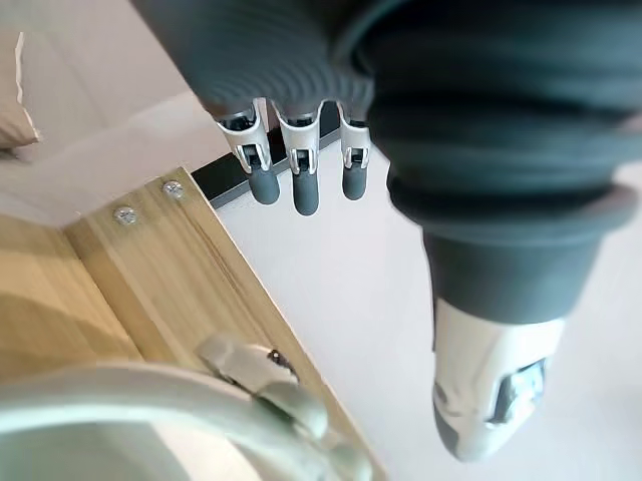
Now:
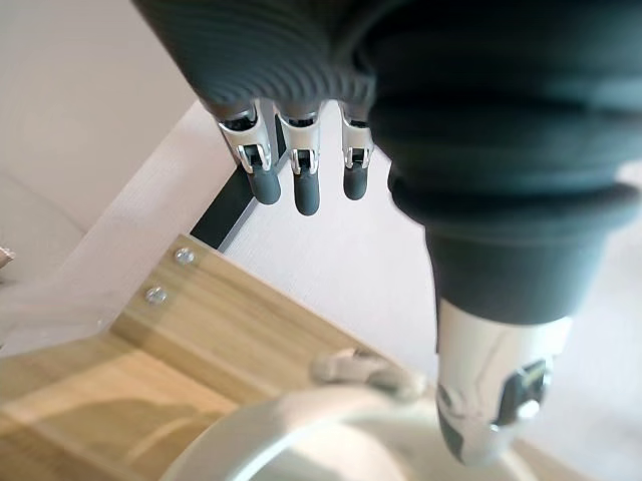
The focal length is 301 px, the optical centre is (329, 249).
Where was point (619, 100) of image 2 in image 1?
on the gripper
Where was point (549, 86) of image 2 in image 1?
on the gripper
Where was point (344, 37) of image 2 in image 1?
on the gripper
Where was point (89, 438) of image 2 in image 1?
out of view
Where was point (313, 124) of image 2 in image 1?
on the gripper
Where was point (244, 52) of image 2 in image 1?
on the gripper
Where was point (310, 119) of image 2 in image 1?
on the gripper
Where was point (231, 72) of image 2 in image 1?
on the gripper
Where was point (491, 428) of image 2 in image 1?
on the gripper
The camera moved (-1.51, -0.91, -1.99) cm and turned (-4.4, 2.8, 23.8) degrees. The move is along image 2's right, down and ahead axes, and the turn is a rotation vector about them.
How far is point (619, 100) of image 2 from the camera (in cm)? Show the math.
Same point in image 1: it moves with the camera, so can't triangulate
Estimated depth ≈ 4.0 cm
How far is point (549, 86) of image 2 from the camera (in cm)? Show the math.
Same point in image 1: it moves with the camera, so can't triangulate
Estimated depth ≈ 4.0 cm
